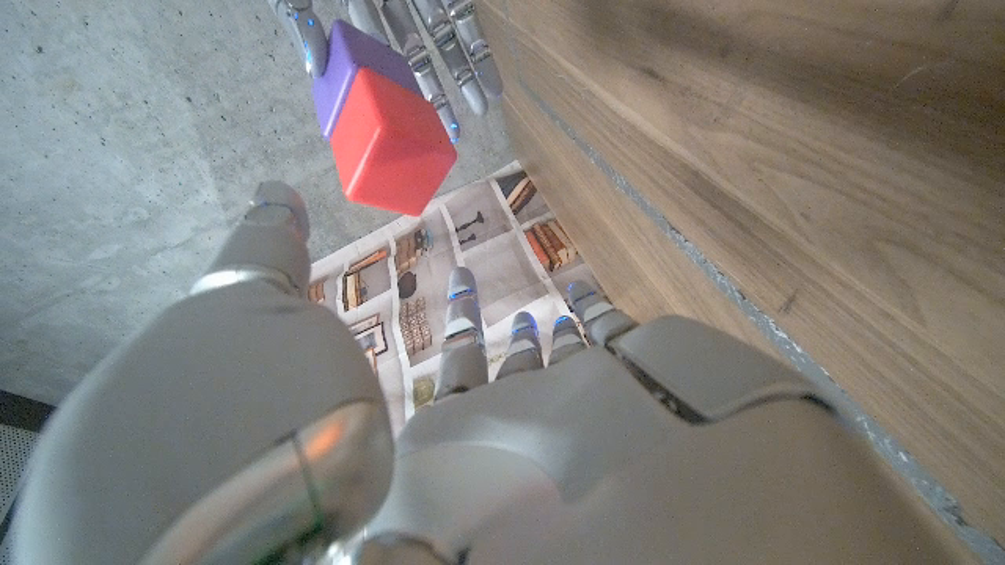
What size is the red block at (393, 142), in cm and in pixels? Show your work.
Real span ≈ 5.6 cm
Edges: (363, 203), (417, 95)
Span in pixels = √((417 − 363)² + (203 − 95)²) = 121 px
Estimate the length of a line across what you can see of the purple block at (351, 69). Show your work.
Real span ≈ 4.5 cm
Edges: (313, 87), (393, 51)
Span in pixels = √((393 − 313)² + (87 − 51)²) = 88 px
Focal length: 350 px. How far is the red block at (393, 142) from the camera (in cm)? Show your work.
Depth = focal length × real span / span in pixels = 350 × 5.6 / 121 = 16.2 cm
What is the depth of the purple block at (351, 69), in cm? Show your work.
Depth = focal length × real span / span in pixels = 350 × 4.5 / 88 = 17.9 cm
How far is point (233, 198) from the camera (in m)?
0.843
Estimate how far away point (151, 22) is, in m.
0.621
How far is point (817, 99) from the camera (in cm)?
15.8
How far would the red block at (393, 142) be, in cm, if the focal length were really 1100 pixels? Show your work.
Depth = focal length × real span / span in pixels = 1100 × 5.6 / 121 = 50.9 cm
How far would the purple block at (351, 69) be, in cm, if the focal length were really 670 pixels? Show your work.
Depth = focal length × real span / span in pixels = 670 × 4.5 / 88 = 34.3 cm
